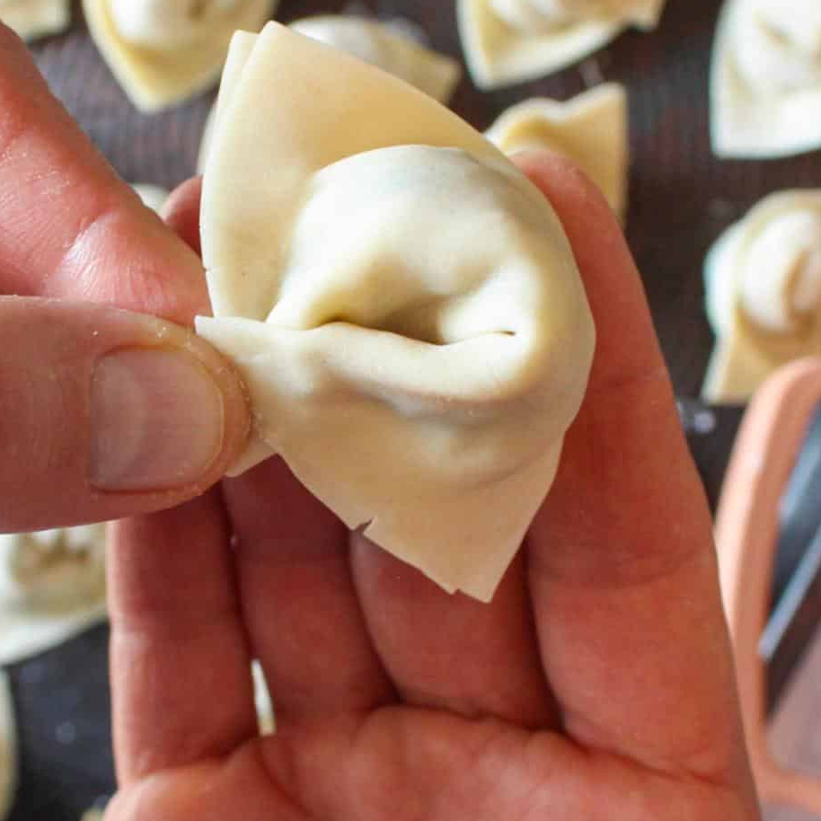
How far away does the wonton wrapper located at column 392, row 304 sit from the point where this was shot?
Maybe 18.1 centimetres.
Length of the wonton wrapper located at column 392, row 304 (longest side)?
I make the wonton wrapper located at column 392, row 304 about 5.6 centimetres.
